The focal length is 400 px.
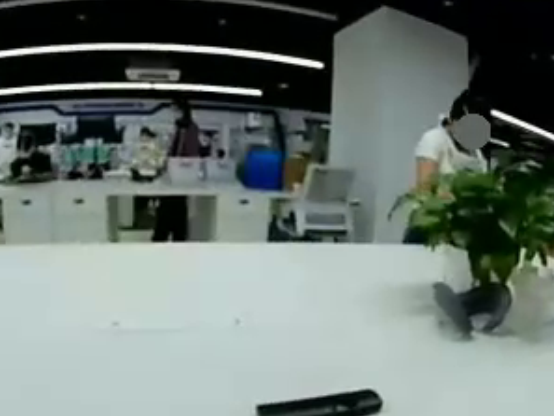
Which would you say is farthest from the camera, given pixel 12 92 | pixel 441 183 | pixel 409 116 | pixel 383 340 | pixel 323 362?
pixel 12 92

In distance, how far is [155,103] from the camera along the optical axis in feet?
15.34

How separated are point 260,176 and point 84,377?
275.7 cm

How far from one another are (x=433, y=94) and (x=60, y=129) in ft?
13.67

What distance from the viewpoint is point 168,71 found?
461.5cm

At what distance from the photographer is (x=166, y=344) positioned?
0.54m

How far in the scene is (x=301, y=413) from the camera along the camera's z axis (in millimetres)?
390

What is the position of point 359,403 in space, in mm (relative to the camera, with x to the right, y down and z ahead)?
(102, 222, 412)

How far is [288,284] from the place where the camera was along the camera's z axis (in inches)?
33.59

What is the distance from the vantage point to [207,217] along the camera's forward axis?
9.538 ft

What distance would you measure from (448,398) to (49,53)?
510.4cm

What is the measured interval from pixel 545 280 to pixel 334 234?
7.599 ft

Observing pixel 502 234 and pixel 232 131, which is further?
pixel 232 131

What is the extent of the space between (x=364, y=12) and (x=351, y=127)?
1078 millimetres

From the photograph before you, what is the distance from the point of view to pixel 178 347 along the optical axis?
529 mm

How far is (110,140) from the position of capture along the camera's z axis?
14.624 ft

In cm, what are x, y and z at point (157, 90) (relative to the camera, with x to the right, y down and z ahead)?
(-146.6, -152.4, 470.6)

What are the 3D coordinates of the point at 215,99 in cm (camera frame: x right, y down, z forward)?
(-75.9, -140.5, 492.3)

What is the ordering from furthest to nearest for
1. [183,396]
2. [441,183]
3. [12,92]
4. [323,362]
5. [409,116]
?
[12,92], [409,116], [441,183], [323,362], [183,396]

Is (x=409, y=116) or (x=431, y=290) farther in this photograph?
(x=409, y=116)

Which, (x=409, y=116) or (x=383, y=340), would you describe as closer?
(x=383, y=340)

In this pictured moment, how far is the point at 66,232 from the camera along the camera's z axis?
2354mm

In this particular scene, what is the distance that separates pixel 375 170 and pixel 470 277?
2.21 m
